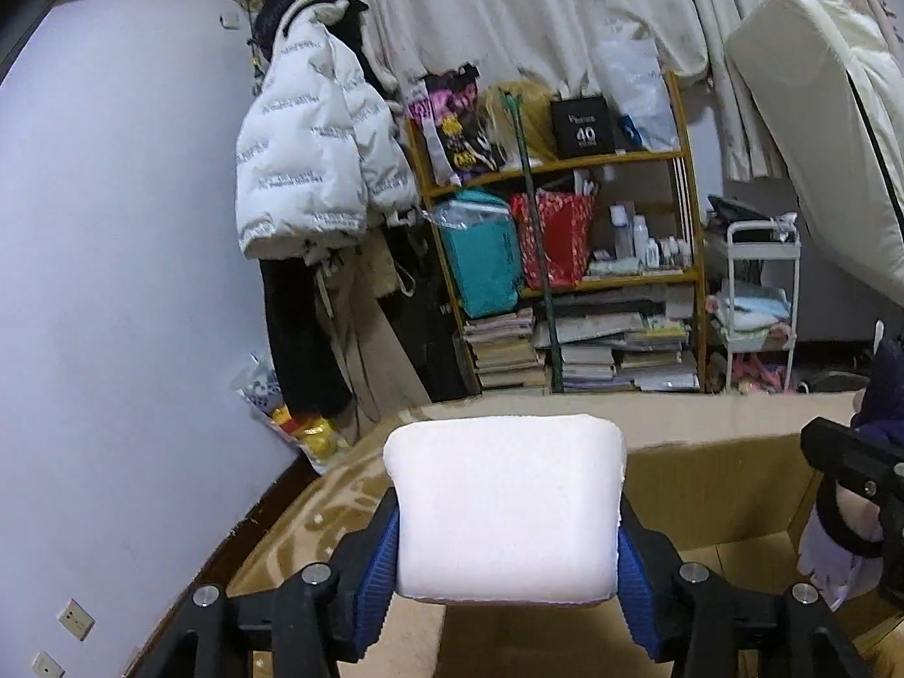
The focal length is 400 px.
Prompt: Taking the white foam block at column 508, row 503 as the reference point, is the white cart to the right or to the left in the picture?
A: left
B: right
Response: B

Prompt: Taking the cardboard box at column 733, row 506 as the fixed target, in which direction, right or left, must the white foam block at column 508, row 503 travel within the frame?
A: left
B: right
Response: B

Prompt: Image-space vertical direction needed to move the cardboard box at column 733, row 506 onto the white cart: up or down?
A: up
B: down
Response: A

Prompt: Is the white foam block at column 508, row 503 wider than 0.1 m in width?
A: Yes
B: No
Response: B

Prompt: To be placed on the white cart, does the white foam block at column 508, row 503 have to go down or up in the frame?
A: down
B: up
Response: B

Prompt: Thinking about the cardboard box at column 733, row 506, would the white foam block at column 508, row 503 need to go farther away from the camera or closer to the camera to end up in the same spot?
A: farther
B: closer
Response: A

